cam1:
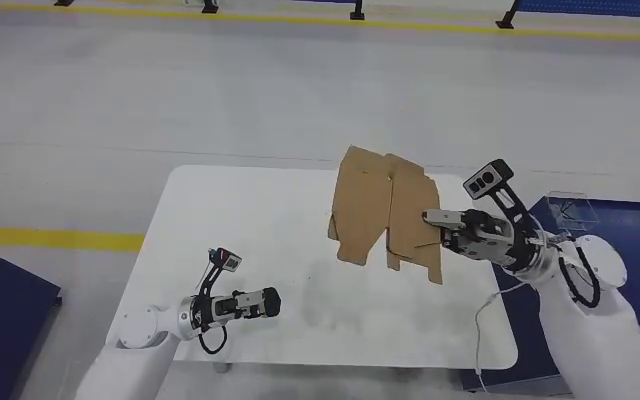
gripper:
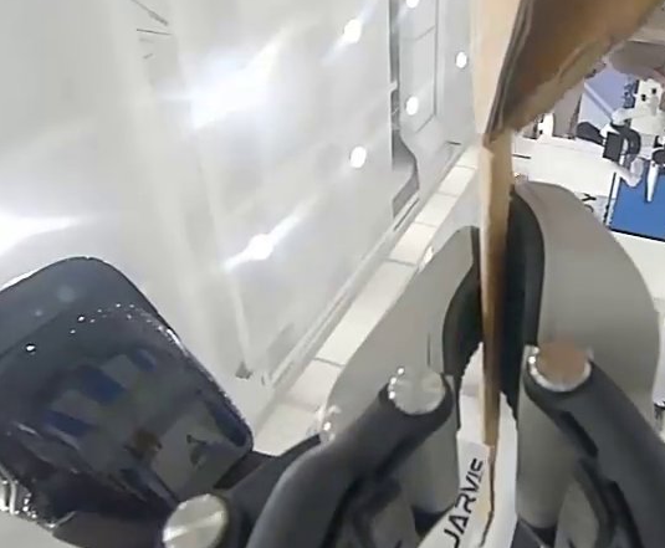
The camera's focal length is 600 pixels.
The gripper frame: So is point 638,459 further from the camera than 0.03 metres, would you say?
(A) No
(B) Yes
B

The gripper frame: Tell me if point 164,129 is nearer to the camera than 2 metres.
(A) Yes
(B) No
B

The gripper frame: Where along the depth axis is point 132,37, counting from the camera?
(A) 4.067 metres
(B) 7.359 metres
A

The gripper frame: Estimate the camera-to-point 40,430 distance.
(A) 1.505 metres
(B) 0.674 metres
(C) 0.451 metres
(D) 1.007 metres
C

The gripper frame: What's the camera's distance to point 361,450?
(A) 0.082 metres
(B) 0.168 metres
A

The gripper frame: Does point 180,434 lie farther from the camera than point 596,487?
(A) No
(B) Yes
B

